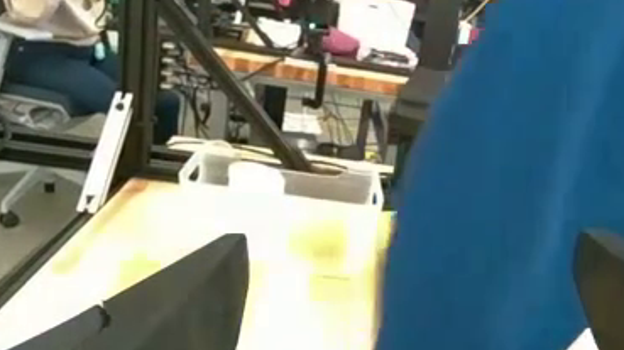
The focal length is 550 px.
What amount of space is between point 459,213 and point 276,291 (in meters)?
0.40

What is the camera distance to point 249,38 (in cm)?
185.1

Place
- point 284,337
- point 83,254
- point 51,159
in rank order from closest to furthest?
point 284,337 → point 83,254 → point 51,159

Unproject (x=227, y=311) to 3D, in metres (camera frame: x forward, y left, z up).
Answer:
(0.095, 0.014, -0.023)

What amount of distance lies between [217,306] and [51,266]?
0.47 metres

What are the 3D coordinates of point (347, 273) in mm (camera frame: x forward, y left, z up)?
(546, -36, -97)

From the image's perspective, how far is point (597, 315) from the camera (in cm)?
9.4

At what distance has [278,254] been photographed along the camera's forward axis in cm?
54.8

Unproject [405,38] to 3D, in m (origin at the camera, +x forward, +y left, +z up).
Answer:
(1.911, -0.329, 0.481)

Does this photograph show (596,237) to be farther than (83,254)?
No

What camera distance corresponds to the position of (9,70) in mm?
2264

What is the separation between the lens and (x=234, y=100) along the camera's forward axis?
668 millimetres

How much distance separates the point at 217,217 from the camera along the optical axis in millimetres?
534

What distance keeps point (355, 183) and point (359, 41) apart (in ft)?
4.46

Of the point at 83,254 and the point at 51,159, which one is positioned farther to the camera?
the point at 51,159

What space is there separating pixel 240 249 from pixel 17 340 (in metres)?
0.38

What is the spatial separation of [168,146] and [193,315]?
73.0 cm

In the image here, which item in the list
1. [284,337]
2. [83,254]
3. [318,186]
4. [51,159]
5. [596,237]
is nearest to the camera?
[596,237]

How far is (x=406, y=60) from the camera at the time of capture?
176.6cm

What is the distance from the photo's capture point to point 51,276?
49.3 centimetres

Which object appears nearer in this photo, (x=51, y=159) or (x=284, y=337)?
(x=284, y=337)

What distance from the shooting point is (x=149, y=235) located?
22.78 inches

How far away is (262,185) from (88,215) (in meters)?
0.20
